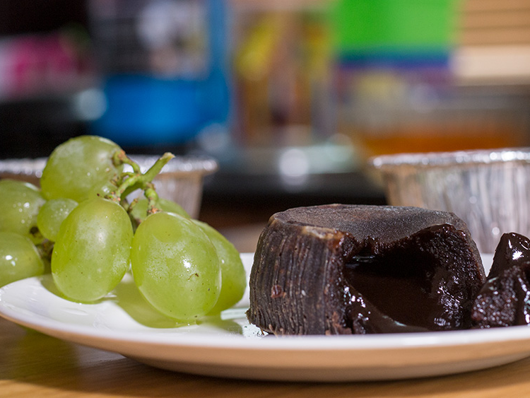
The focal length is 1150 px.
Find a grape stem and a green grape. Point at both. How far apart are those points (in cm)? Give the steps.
Grape stem: pixel (139, 179), depth ≈ 31.9 cm
Green grape: pixel (176, 266), depth ≈ 29.7 cm
Difference across the image ≈ 2.6 cm
Depth difference = 31.9 - 29.7 = 2.2 cm
Total distance = √(difference across the image² + depth difference²) = √(2.6² + 2.2²) = 3.4 cm
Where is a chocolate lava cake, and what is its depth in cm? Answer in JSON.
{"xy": [363, 272], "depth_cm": 29.3}
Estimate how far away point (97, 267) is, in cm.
30.3
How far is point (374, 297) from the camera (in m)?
0.284
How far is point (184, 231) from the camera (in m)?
0.302
